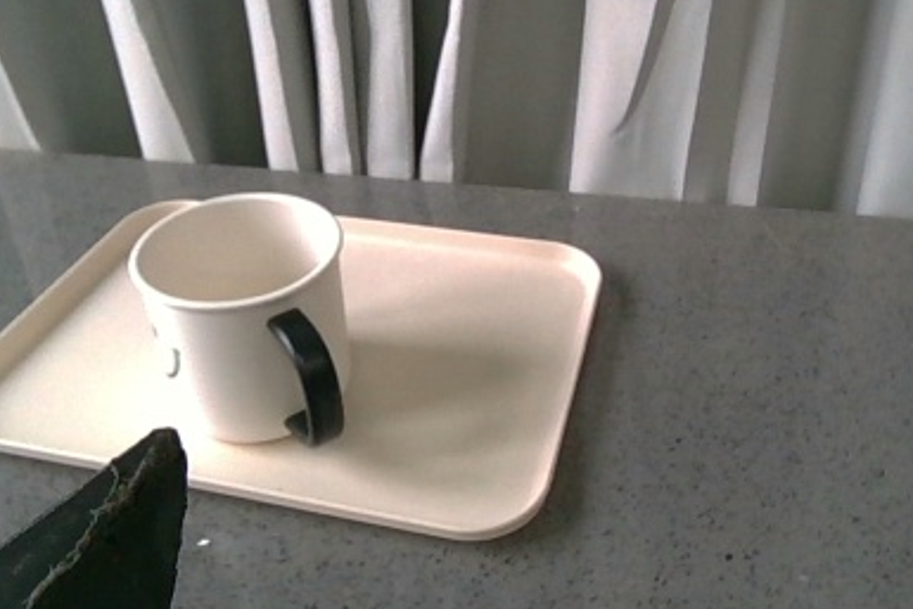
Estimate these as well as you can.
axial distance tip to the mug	31.7 centimeters.
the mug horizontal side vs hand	Left.
